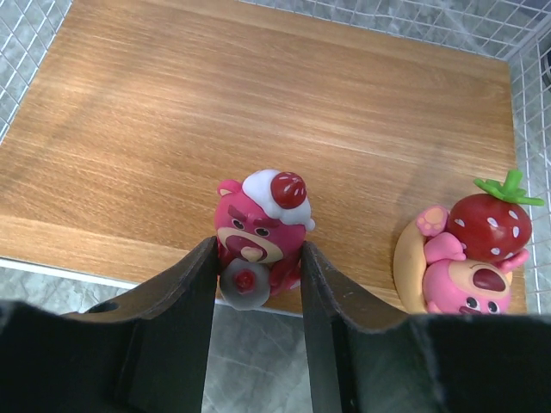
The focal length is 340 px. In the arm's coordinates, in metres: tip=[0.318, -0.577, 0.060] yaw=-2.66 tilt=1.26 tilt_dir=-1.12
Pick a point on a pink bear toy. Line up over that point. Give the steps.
Pink bear toy: pixel (258, 225)
Where the gripper would land: (260, 248)
Error right in the image ≈ -0.003 m
Error up in the image ≈ 0.001 m
Image right, in the arm's axes = (cos(yaw), sin(yaw)) = (cos(-2.66), sin(-2.66)) = (-0.886, -0.463)
Image up, in the arm's axes = (-sin(yaw), cos(yaw)) = (0.463, -0.886)
Move = error right × image right + error up × image up = -0.003 × (-0.886, -0.463) + 0.001 × (0.463, -0.886) = (0.003, 0.001) m
New position = tip + move = (0.318, -0.577) + (0.003, 0.001) = (0.321, -0.576) m
Length of the move = √(0.003² + 0.001²) = 0.003 m
Lined up before the move (within 0.02 m)? 0.003 < 0.02, so yes
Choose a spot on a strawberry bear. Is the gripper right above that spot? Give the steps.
Strawberry bear: pixel (471, 255)
Where the gripper would land: (260, 248)
Error right in the image ≈ 0.089 m
Error up in the image ≈ -0.003 m
Image right, in the arm's axes = (cos(yaw), sin(yaw)) = (cos(-2.66), sin(-2.66)) = (-0.886, -0.463)
Image up, in the arm's axes = (-sin(yaw), cos(yaw)) = (0.463, -0.886)
Move = error right × image right + error up × image up = 0.089 × (-0.886, -0.463) + (-0.003) × (0.463, -0.886) = (-0.080, -0.039) m
New position = tip + move = (0.318, -0.577) + (-0.080, -0.039) = (0.238, -0.616) m
Length of the move = √((-0.080)² + (-0.039)²) = 0.089 m
Lined up (within 0.02 m)? 0.089 ≥ 0.02, so no
